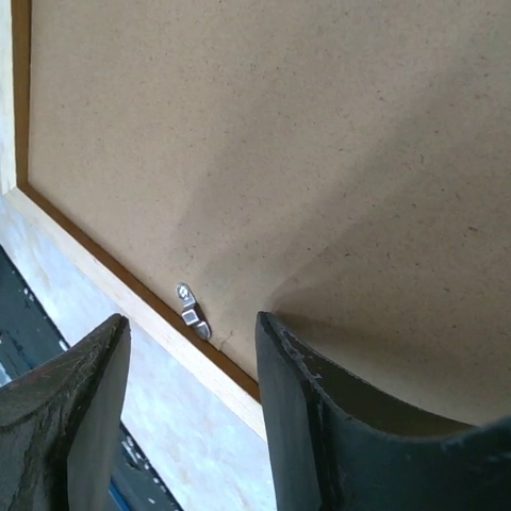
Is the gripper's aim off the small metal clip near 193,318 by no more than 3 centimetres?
Yes.
